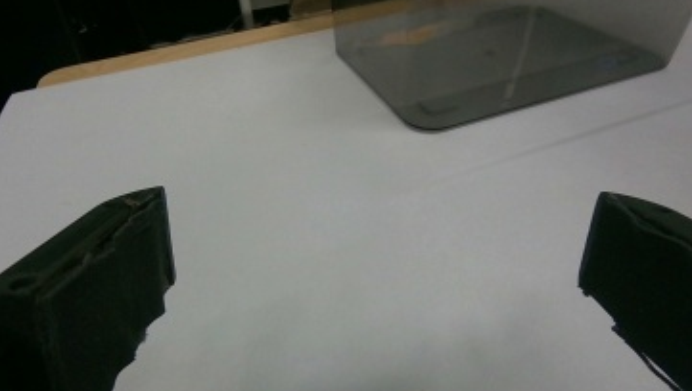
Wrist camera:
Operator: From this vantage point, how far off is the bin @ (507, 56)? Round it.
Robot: approx. 0.25 m
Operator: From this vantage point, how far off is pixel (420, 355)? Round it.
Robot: approx. 0.16 m
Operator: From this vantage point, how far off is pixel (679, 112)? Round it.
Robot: approx. 0.27 m
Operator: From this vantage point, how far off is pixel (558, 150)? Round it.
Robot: approx. 0.25 m
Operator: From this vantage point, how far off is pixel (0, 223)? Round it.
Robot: approx. 0.23 m
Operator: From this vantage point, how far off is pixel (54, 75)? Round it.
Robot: approx. 0.42 m
